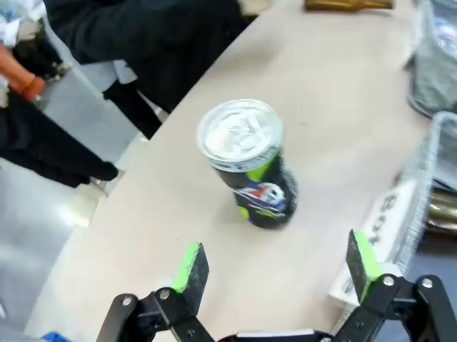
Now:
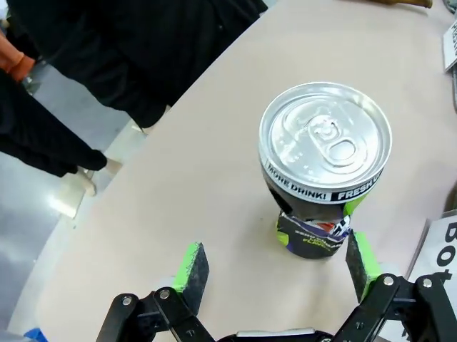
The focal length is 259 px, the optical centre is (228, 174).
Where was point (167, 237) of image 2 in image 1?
[160, 218]
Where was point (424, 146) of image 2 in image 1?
[372, 136]
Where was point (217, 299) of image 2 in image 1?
hidden
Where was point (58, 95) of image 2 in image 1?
[67, 111]
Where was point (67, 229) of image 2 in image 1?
[81, 237]
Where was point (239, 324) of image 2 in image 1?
[212, 281]
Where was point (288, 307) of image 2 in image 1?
[249, 267]
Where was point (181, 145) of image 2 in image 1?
[171, 149]
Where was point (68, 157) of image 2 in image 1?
[81, 169]
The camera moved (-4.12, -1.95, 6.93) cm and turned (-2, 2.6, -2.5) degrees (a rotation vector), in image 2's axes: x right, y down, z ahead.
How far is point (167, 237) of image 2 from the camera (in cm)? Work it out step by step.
In image 1: (160, 218)
Lens distortion: small
Corrected for the turn = (160, 218) rotated by (2, -2.6, 2.5) degrees = (146, 206)
Disparity in y = 206 − 237 = -31 px
Pixels from centre = 206 − 174 = 32 px
Depth = (focal length × move down − pixels from centre × move ahead) / disparity = (259 × (-1.95) − 32 × 6.93) / (-31) = (-505.05 − 221.76) / (-31) = -726.81 / (-31) = 23.4 cm
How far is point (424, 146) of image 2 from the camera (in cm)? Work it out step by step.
In image 1: (372, 136)
Lens distortion: too large to triangulate
Estimated depth ≈ 21.5 cm
